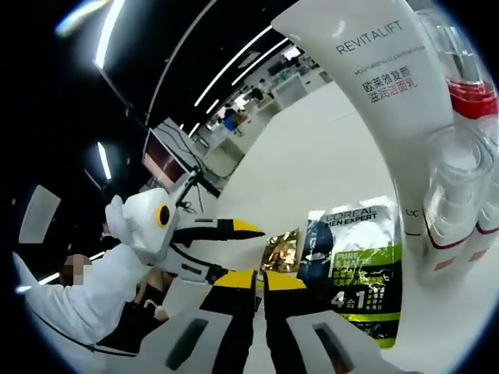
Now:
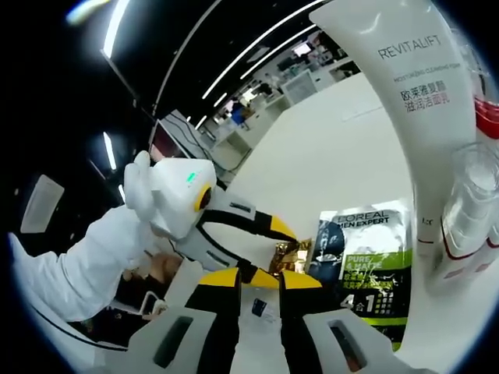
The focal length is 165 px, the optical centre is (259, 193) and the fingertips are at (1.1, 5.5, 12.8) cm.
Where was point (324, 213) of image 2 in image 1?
[312, 212]
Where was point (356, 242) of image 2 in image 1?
[345, 240]
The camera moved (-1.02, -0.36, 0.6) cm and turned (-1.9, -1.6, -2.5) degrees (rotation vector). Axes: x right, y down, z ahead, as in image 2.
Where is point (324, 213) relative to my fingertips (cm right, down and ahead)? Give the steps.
In image 1: (312, 212)
Lens distortion: small
Corrected for the turn = (312, 212) rotated by (1.9, 1.6, 2.5) degrees = (316, 209)
Disparity in x = 316 - 324 = -8 px, too small to triangulate
Depth ~ 20.9 cm
Right of the camera ~ 8.8 cm
Down from the camera ~ 2.6 cm
Offset = (right, down, depth) - fingertips = (8.8, 2.6, 20.9) - (1.1, 5.5, 12.8) = (7.7, -2.9, 8.1) cm
Would closing now pinch that exact spot? no
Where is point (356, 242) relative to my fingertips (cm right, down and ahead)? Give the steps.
In image 1: (345, 240)
Lens distortion: too large to triangulate
Depth ~ 15.0 cm
Right of the camera ~ 10.5 cm
Down from the camera ~ 5.3 cm
Offset = (right, down, depth) - fingertips = (10.5, 5.3, 15.0) - (1.1, 5.5, 12.8) = (9.4, -0.2, 2.2) cm
Would closing now pinch that exact spot? no
